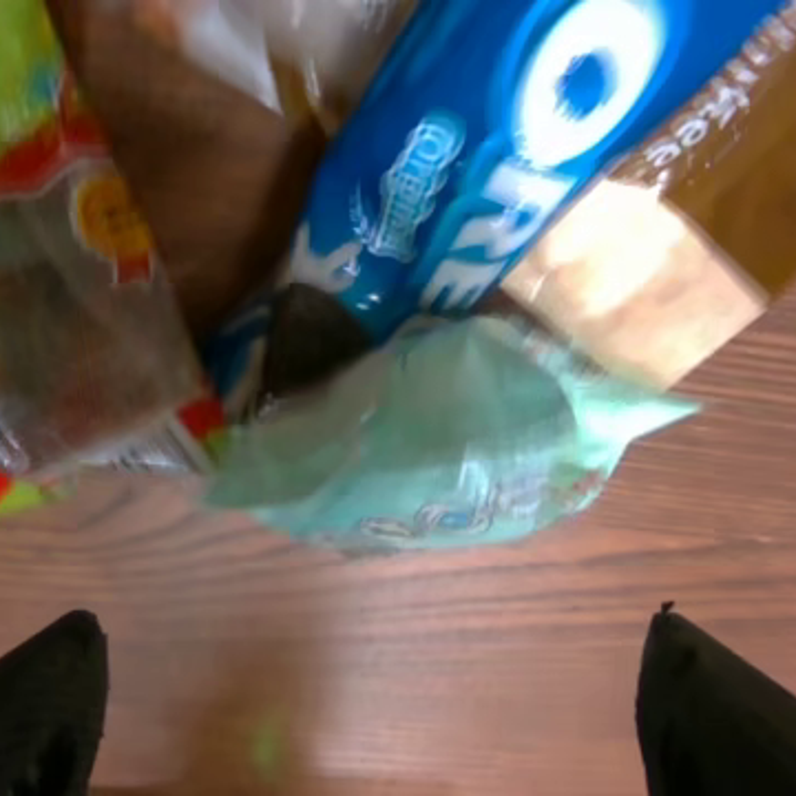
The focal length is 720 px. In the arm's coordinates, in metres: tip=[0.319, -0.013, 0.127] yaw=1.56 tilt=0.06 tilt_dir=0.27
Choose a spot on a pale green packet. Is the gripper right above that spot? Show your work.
Pale green packet: at (436, 407)
Spot straight below the gripper: (355, 408)
Offset right in the picture ≈ 0.016 m
Offset up in the picture ≈ 0.005 m
Picture right, in the arm's axes = (cos(yaw), sin(yaw)) = (cos(1.56), sin(1.56)) = (0.011, 1.000)
Picture up, in the arm's axes = (-sin(yaw), cos(yaw)) = (-1.000, 0.011)
Move = offset right × picture right + offset up × picture up = 0.016 × (0.011, 1.000) + 0.005 × (-1.000, 0.011) = (-0.005, 0.016) m
Goal = tip + move = (0.319, -0.013) + (-0.005, 0.016) = (0.314, 0.003) m
Length of the move = √((-0.005)² + 0.016²) = 0.017 m
Lined up (within 0.02 m)? 0.017 < 0.02, so yes
